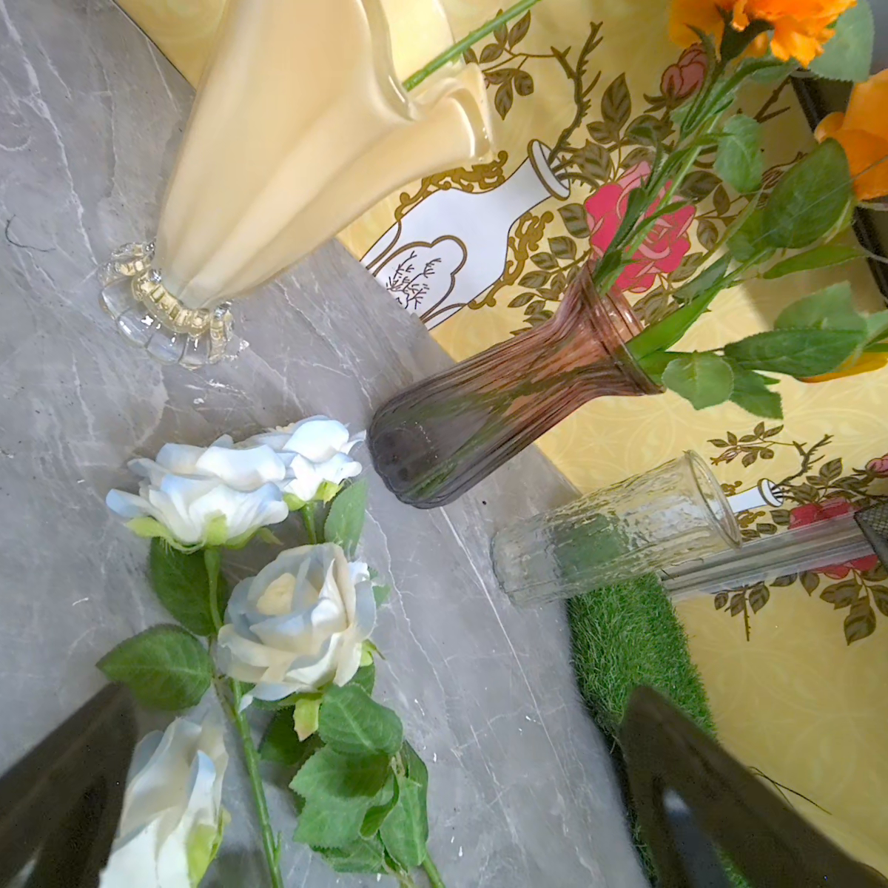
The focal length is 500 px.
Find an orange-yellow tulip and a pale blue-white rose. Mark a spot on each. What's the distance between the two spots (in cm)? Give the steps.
Orange-yellow tulip: at (798, 41), depth ~ 22.2 cm
Pale blue-white rose: at (300, 615), depth ~ 22.3 cm
Difference across the image ~ 32.8 cm
Depth difference = 22.3 - 22.2 = 0.1 cm
Distance = sqrt(difference across the image**2 + depth difference**2) = sqrt(32.8**2 + 0.1**2) = 32.8 cm
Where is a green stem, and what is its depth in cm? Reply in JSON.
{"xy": [443, 60], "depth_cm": 26.3}
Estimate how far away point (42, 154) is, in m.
0.33
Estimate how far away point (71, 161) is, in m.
0.34
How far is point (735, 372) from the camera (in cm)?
29.7
